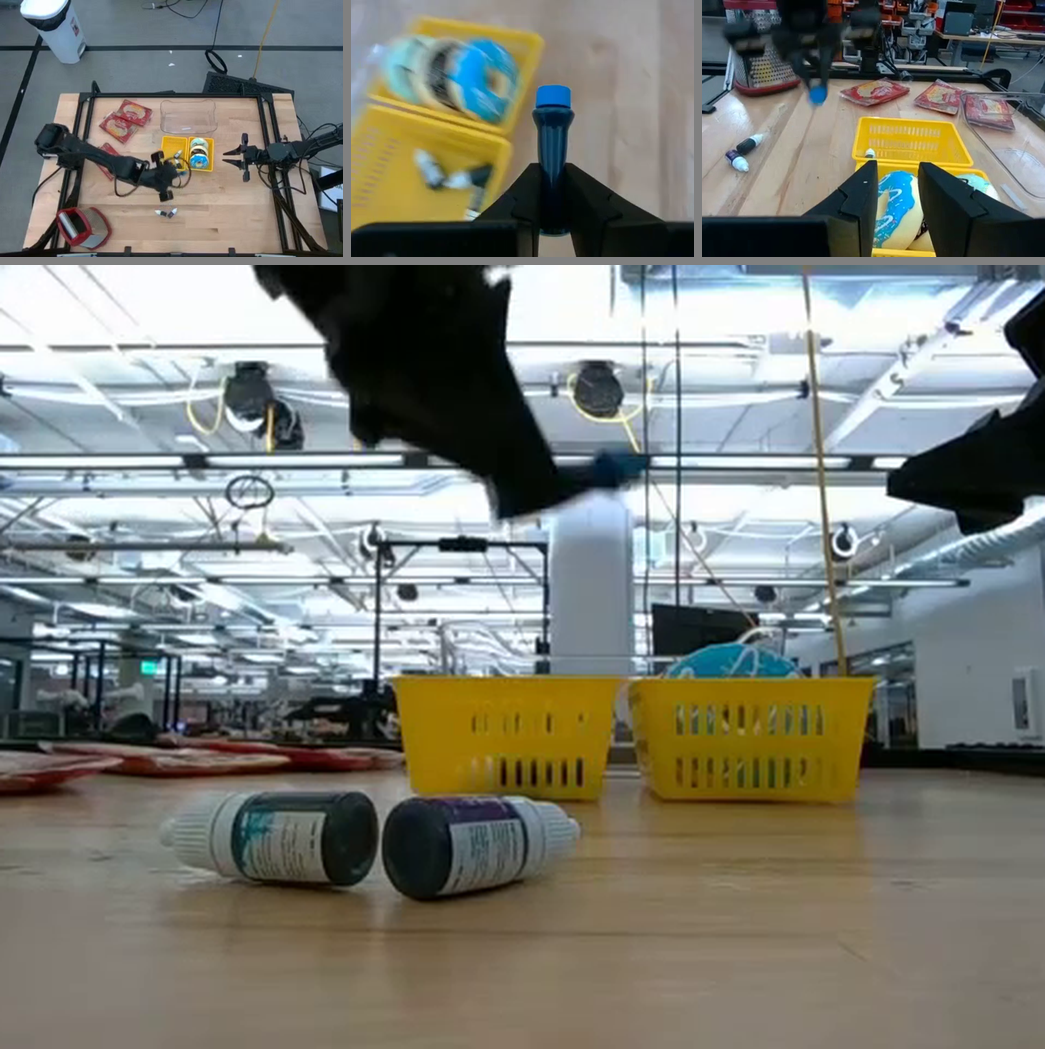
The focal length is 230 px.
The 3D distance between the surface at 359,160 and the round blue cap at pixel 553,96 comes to 20.8 cm.
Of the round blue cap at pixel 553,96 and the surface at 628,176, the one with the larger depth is the surface at 628,176.
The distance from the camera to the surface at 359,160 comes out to 21.9 cm.
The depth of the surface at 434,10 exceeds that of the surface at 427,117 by 14.9 cm.
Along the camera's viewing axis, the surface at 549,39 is 30.6 cm out.
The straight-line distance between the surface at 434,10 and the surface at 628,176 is 36.3 cm.
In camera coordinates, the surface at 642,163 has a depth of 22.0 cm.
